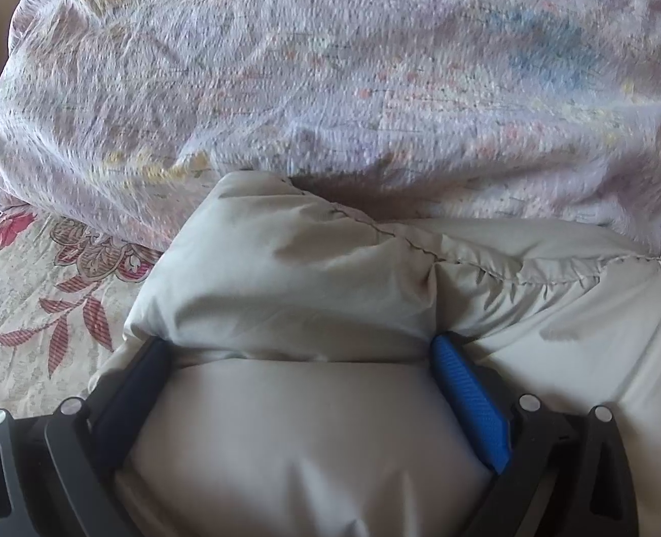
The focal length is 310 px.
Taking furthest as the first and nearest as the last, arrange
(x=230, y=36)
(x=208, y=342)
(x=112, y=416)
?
1. (x=230, y=36)
2. (x=208, y=342)
3. (x=112, y=416)

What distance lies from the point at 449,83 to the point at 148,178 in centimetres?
14.1

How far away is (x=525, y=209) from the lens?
11.0 centimetres

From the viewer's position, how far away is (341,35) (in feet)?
0.35

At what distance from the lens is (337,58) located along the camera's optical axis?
0.11m

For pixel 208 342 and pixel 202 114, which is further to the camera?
pixel 202 114

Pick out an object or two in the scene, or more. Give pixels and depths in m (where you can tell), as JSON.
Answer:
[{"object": "floral bedsheet", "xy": [14, 303]}, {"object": "lilac floral quilt", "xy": [303, 49], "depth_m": 0.111}]

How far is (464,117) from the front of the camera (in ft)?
0.34

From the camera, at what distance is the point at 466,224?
0.393 ft

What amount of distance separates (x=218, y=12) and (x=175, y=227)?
11.5cm

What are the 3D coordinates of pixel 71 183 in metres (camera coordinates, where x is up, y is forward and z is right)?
(0.052, 0.139, -0.162)

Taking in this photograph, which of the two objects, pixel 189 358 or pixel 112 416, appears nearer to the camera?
pixel 112 416

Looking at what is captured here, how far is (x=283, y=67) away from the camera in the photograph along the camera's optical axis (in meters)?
0.12

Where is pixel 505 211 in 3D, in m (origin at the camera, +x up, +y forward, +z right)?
(0.023, 0.115, 0.074)

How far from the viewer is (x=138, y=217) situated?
0.467 ft

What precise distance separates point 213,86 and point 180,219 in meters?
0.07

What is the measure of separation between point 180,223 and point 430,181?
0.12 meters

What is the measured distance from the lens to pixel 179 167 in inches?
4.81
